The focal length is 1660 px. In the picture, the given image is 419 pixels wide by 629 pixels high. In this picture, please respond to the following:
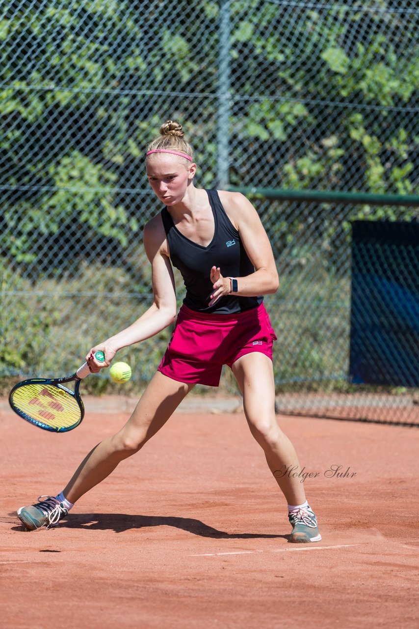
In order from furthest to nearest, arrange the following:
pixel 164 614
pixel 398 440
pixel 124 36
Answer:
1. pixel 124 36
2. pixel 398 440
3. pixel 164 614

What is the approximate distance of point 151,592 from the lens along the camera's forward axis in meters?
6.01

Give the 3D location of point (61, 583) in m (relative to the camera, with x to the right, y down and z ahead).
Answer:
(-0.55, 1.00, 6.19)

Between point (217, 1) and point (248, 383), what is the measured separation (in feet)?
29.6

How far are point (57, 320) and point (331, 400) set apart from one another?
2838 mm

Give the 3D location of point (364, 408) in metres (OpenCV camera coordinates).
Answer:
(1.50, 0.91, 16.09)

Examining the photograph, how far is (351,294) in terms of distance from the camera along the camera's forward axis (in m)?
15.3

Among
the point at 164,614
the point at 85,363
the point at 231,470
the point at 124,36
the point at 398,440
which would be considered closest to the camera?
the point at 164,614

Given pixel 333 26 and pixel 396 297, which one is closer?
pixel 396 297

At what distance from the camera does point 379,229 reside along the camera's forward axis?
49.5ft

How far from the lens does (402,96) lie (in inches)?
724

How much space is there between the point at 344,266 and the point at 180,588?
1158 centimetres

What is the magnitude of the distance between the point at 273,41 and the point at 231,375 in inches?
146

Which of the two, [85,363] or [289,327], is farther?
[289,327]

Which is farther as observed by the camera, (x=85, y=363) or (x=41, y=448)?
(x=41, y=448)

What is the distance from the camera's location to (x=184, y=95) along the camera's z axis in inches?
619

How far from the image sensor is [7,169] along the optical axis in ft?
51.7

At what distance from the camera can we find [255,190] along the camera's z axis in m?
15.0

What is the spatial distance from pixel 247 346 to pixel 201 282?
1.22 feet

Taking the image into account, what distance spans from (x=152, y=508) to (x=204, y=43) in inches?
324

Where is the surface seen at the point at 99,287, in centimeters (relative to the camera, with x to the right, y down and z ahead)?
(-112, -28, 1686)

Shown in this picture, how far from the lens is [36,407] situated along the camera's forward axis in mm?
8297

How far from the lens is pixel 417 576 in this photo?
6648 mm
